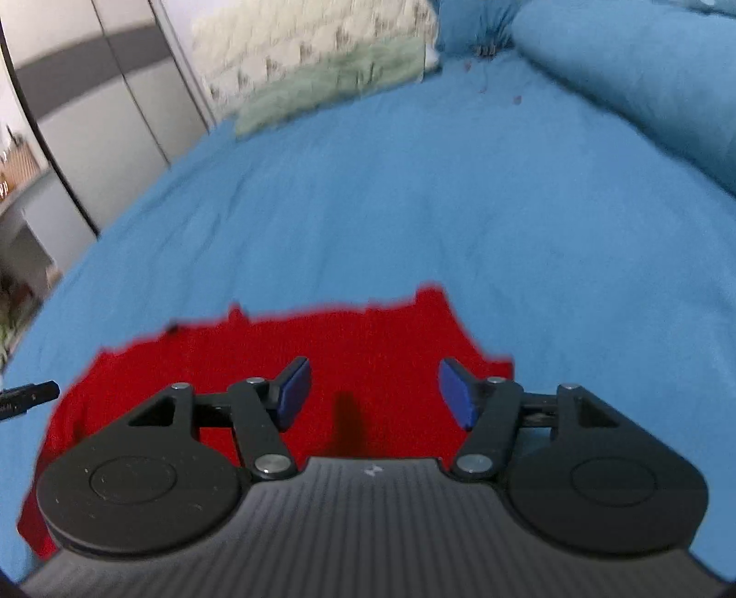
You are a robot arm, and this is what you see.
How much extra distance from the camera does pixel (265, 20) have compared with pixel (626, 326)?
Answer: 0.808 m farther.
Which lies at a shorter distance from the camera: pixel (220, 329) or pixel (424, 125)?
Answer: I'd say pixel (220, 329).
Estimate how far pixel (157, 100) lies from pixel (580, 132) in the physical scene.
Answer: Straight line: 1.541 m.
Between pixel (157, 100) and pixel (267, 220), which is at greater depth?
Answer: Pixel (157, 100) is the more distant one.
